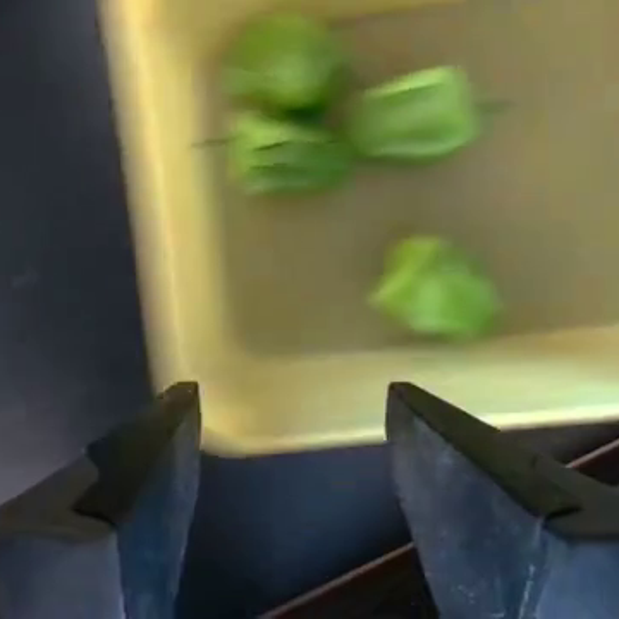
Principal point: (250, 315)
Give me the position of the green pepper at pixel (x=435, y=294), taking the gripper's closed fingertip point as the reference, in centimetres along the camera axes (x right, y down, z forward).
(4.2, -2.5, 4.8)
